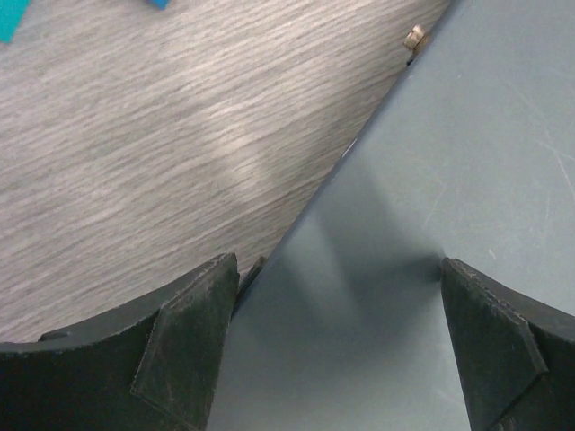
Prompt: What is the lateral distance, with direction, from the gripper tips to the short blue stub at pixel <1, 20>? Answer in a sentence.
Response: Measured left/right from the fingertips, the short blue stub at pixel <1, 20> sits 13.4cm left.

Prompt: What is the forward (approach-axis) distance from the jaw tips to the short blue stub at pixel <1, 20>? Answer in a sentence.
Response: Ignoring sideways offset, the short blue stub at pixel <1, 20> is ahead of the fingertips along the approach axis by 7.5cm.

